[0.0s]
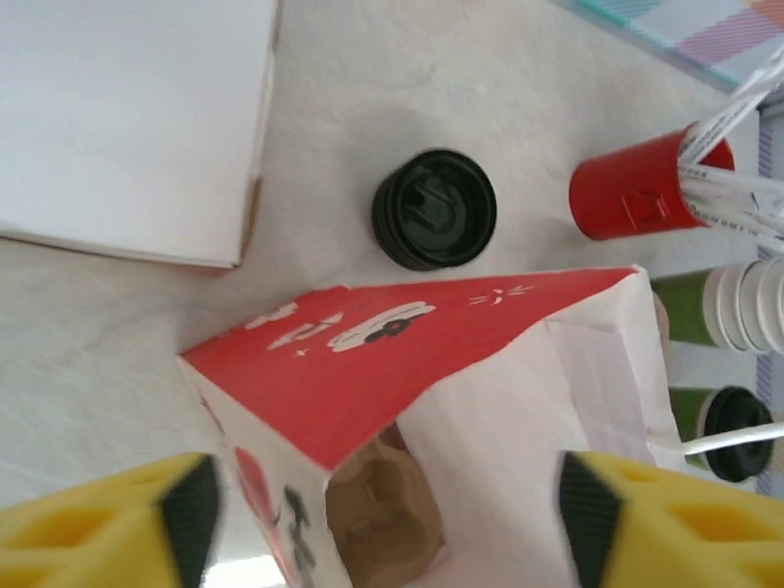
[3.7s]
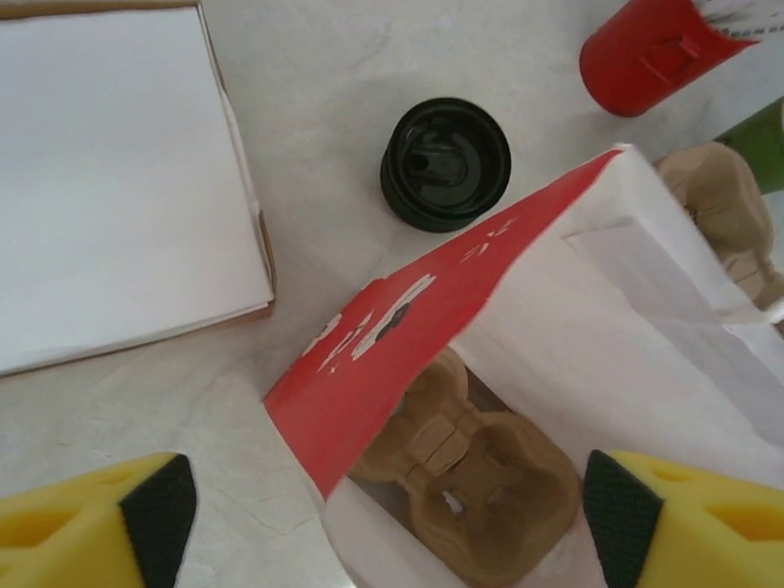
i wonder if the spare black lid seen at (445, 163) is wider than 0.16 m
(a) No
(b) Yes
(a) No

